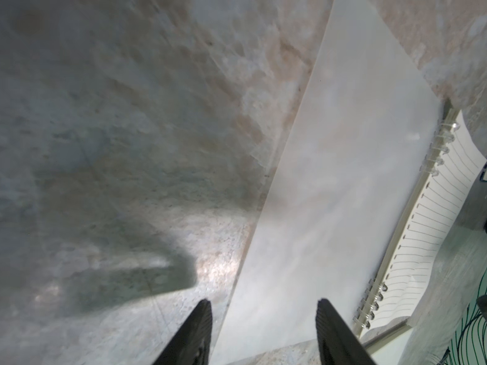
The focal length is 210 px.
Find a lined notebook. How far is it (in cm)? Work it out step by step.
Location: (453, 161)
Edges: (375, 327), (468, 132)
Size in the image = √((468 − 375)² + (327 − 132)²) = 216 px
Actual size ≈ 22.3 cm
Depth = focal length × actual size / size in the image = 210 × 22.3 / 216 = 21.7 cm
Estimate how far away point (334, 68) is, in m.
0.11
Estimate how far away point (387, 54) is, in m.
0.13
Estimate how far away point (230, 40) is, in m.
0.08
